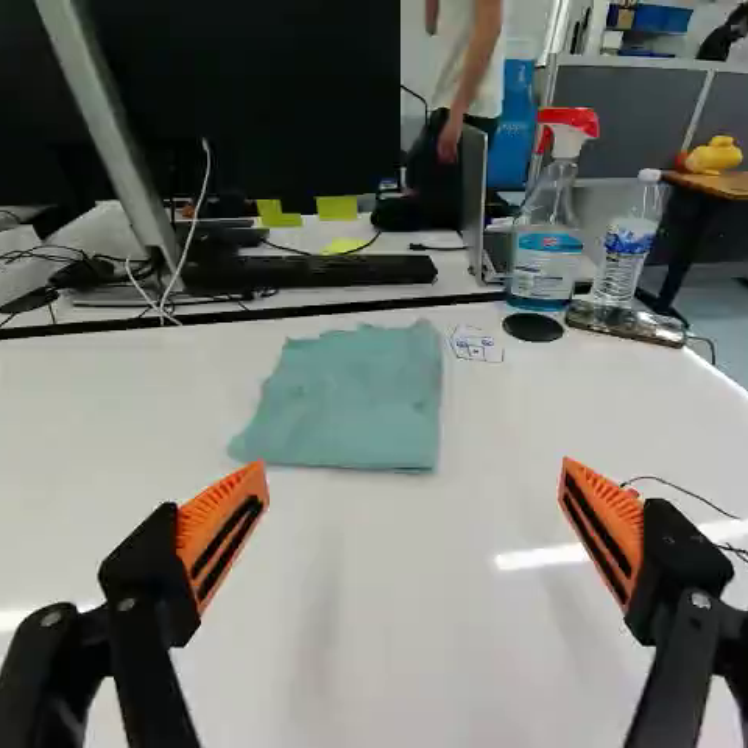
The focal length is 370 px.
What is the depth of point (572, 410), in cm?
41.7
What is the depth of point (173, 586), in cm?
11.2
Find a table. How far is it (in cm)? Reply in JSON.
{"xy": [402, 624], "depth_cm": 24.4}
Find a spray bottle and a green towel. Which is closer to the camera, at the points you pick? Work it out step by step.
Spray bottle: pixel (544, 234), depth ≈ 54.3 cm
Green towel: pixel (351, 402), depth ≈ 41.1 cm
Comparison: 41.1 < 54.3
Closer: green towel
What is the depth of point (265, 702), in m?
0.21
